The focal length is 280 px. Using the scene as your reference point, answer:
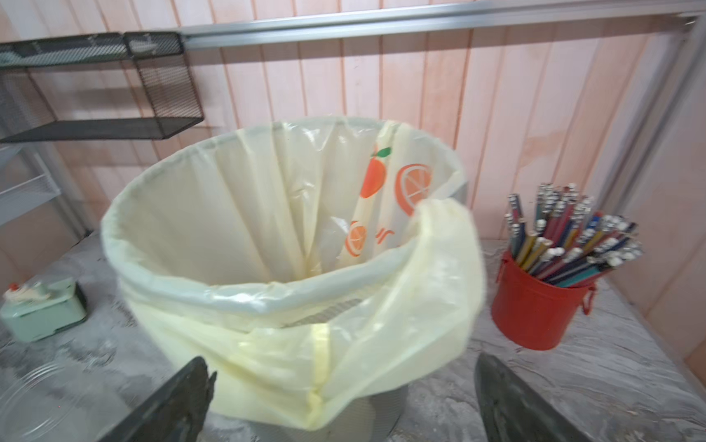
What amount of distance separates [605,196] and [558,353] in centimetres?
32.0

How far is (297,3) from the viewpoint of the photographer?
444 mm

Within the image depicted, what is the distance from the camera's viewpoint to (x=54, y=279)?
0.562 meters

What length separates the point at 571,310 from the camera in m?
0.353

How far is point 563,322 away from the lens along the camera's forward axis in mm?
363

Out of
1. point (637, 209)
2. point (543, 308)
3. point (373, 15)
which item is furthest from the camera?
point (637, 209)

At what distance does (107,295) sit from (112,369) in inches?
7.01

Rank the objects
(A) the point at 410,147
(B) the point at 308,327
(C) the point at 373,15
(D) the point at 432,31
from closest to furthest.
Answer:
(B) the point at 308,327 < (A) the point at 410,147 < (C) the point at 373,15 < (D) the point at 432,31

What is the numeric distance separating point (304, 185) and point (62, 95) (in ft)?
1.922

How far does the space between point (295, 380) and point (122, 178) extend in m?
0.732

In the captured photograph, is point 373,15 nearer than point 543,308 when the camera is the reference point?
No

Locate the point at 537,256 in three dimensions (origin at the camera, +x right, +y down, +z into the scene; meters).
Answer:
(0.218, 0.038, 0.335)

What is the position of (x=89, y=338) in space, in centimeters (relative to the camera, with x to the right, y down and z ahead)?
(-43.3, 18.0, 44.5)

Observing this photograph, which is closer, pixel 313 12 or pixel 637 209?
pixel 313 12

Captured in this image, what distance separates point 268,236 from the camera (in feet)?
1.091

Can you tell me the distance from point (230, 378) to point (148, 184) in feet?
0.551

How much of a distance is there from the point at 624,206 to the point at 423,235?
590 millimetres

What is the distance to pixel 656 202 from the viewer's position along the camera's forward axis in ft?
1.523

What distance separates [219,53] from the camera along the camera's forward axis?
1.589 feet

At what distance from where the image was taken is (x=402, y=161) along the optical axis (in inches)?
11.39

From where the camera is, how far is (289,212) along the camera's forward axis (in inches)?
13.41

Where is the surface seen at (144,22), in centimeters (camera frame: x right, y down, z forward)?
(-36.9, -32.7, 47.1)

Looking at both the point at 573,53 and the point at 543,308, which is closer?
the point at 543,308
